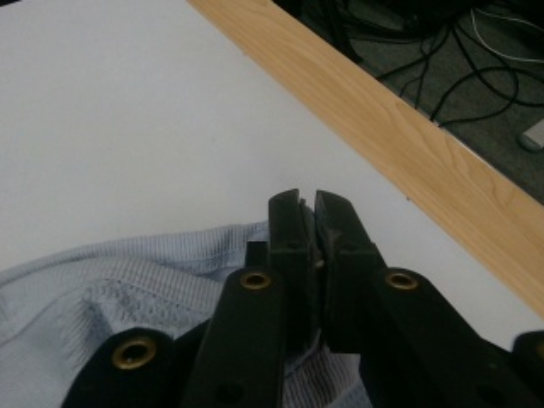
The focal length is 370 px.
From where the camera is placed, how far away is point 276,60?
0.373 meters

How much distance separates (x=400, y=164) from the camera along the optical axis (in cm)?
31.1

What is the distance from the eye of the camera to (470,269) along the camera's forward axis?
0.241 m

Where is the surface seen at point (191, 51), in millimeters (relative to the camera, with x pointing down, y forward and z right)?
(-143, 345, -76)

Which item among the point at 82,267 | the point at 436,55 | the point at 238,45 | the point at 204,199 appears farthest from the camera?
the point at 436,55

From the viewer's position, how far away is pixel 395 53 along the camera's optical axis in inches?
55.42

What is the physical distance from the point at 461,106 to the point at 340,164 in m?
1.197

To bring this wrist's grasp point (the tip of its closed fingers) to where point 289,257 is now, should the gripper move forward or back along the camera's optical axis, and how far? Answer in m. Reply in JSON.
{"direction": "back", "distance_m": 0.031}

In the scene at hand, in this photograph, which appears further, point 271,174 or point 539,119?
point 539,119

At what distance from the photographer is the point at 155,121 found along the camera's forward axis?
0.973ft

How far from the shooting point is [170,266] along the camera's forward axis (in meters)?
0.198

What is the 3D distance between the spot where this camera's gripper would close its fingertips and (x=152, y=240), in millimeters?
122

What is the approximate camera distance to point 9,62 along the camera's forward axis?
1.071 ft

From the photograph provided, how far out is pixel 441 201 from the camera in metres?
0.293

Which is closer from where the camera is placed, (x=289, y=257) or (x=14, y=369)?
(x=289, y=257)

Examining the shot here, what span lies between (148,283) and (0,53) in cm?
29.3

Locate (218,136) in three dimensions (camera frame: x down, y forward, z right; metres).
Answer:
(-0.053, 0.291, -0.042)

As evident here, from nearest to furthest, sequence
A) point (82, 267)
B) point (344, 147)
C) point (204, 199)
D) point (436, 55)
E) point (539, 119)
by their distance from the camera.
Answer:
point (82, 267), point (204, 199), point (344, 147), point (539, 119), point (436, 55)

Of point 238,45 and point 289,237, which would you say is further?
point 238,45

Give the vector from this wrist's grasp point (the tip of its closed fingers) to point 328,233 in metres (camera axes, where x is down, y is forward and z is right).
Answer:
(0.001, -0.024, 0.005)

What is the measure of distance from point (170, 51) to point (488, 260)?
1.052ft

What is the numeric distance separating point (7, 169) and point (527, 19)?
1980mm

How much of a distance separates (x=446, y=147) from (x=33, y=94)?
14.02 inches

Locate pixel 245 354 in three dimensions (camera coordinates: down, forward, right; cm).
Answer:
(2.2, 5.5, -0.4)

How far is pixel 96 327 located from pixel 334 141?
0.208m

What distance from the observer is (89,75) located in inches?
12.67

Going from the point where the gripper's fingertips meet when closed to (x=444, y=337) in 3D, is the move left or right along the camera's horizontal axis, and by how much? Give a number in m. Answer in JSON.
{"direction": "right", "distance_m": 0.019}
